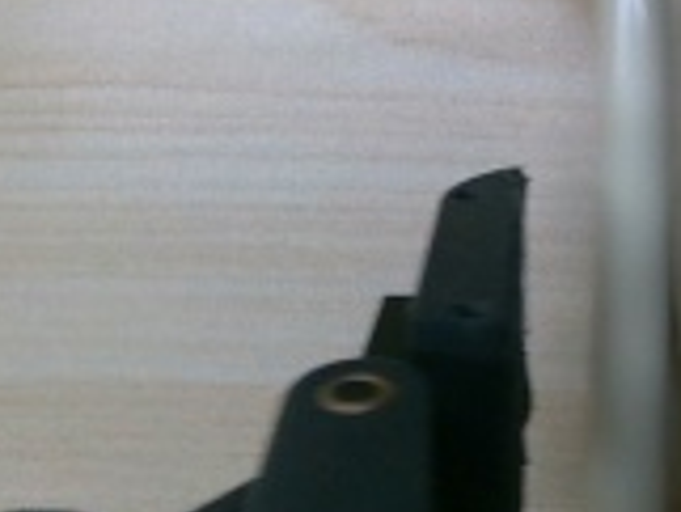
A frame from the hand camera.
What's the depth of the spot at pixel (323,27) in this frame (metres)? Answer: About 0.150 metres.
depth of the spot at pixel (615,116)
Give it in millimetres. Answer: About 92 millimetres.
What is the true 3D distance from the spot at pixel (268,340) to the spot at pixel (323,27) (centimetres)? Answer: About 5.1 centimetres.
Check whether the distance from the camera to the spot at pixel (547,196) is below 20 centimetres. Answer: Yes.
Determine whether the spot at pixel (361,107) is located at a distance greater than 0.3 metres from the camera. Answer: No.
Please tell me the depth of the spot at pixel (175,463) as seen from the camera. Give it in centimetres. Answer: About 14.1 centimetres.
